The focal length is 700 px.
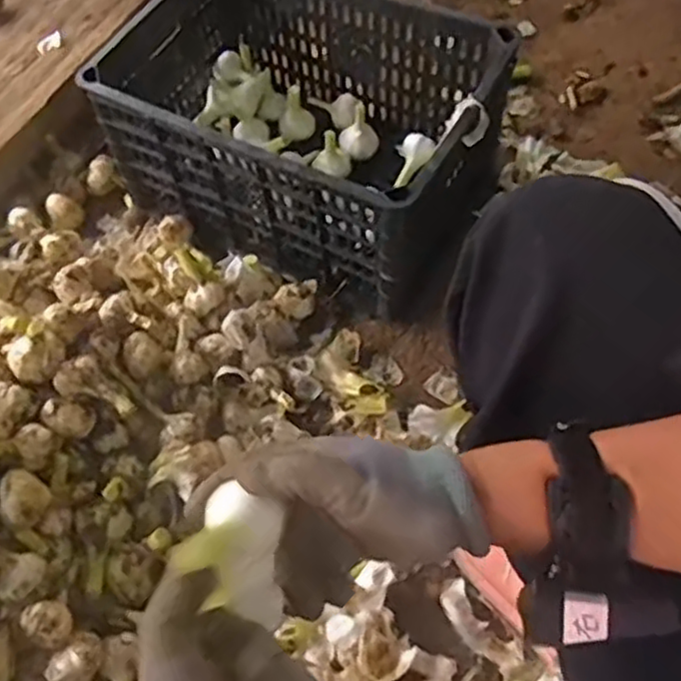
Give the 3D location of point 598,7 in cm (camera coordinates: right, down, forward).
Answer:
(43.3, -56.0, 117.9)

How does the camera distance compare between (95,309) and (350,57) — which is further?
(350,57)

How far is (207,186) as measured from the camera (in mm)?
861

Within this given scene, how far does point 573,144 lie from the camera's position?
101.2 cm

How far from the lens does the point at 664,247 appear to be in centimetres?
43.2

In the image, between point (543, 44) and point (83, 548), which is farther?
point (543, 44)

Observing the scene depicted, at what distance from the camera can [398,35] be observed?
0.87 meters

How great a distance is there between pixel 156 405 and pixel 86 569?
18.6 cm

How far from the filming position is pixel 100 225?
3.238 feet

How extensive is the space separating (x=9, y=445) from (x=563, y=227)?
55.8 cm

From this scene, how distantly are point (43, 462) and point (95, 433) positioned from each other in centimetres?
6.8

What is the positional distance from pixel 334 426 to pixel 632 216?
0.46m

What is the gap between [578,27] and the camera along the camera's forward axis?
3.764ft

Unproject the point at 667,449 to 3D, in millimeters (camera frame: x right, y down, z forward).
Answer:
(158, 53, 344)

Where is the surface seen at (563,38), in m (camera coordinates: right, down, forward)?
(0.358, -0.487, 1.127)

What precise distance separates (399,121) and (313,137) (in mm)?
125

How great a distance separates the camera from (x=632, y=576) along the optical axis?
14.18 inches

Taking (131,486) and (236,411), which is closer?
(131,486)

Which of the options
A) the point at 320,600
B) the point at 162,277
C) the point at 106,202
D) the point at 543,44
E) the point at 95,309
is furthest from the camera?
the point at 543,44

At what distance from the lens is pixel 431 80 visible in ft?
2.97

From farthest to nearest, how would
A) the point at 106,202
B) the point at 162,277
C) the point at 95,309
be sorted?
the point at 106,202 → the point at 162,277 → the point at 95,309

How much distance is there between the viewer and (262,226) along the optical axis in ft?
2.87

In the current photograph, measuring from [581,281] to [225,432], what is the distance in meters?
0.49
